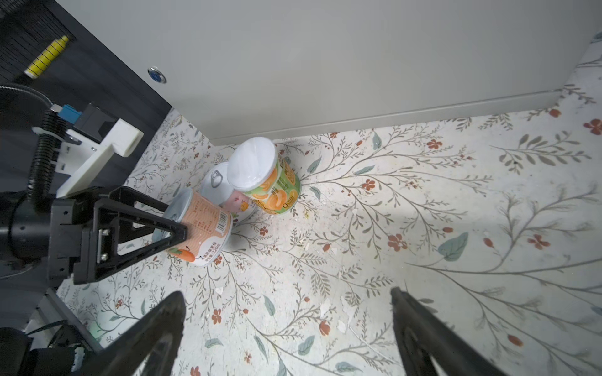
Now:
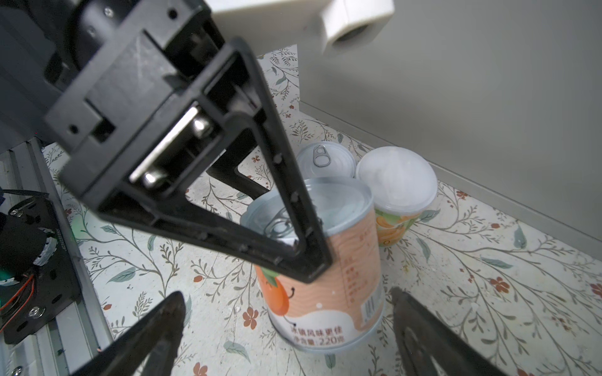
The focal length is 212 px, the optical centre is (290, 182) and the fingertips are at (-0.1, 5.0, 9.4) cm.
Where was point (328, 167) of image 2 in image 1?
[221, 181]
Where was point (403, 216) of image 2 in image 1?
[261, 184]
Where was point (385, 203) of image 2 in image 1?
[244, 184]
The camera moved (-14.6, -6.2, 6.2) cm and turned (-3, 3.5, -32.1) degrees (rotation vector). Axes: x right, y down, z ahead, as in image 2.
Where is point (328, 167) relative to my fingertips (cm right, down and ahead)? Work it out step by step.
In image 1: (221, 181)
Lens distortion: small
With the camera's turn undone = (221, 181) rotated by (3, -3.5, 32.1) degrees = (221, 129)
Shift in x = 221 - 328 = -107 px
Pixels from centre = 221 - 290 = -69 px
Depth = (focal length · move right - pixels from centre · move ahead) / shift = (212 · (-14.6) - (-69) · 6.2) / (-107) = (-3095.2 - (-427.8)) / (-107) = -2667.4 / (-107) = 24.9 cm
Right of the camera = (x - centre x) · depth / focal length = (328 - 290) · 24.9 / 212 = 4.5 cm
Down from the camera = (y - centre y) · depth / focal length = (167 - 182) · 24.9 / 212 = -1.8 cm
From the fingertips = (right, down, depth) - fingertips = (4.5, -1.8, 24.9) - (-0.1, 5.0, 9.4) = (4.6, -6.8, 15.5) cm
Is that point where the fingertips would close? no
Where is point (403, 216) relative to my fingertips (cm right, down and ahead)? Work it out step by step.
In image 1: (261, 184)
Lens distortion: small
With the camera's turn undone = (261, 184) rotated by (3, -3.5, 32.1) degrees = (255, 154)
Shift in x = 255 - 403 = -148 px
Pixels from centre = 255 - 290 = -35 px
Depth = (focal length · move right - pixels from centre · move ahead) / shift = (212 · (-14.6) - (-35) · 6.2) / (-148) = (-3095.2 - (-217)) / (-148) = -2878.2 / (-148) = 19.4 cm
Right of the camera ≈ 10.4 cm
Down from the camera ≈ 2.9 cm
From the fingertips = (right, down, depth) - fingertips = (10.4, 2.9, 19.4) - (-0.1, 5.0, 9.4) = (10.5, -2.1, 10.0) cm
Is that point where the fingertips would close? no
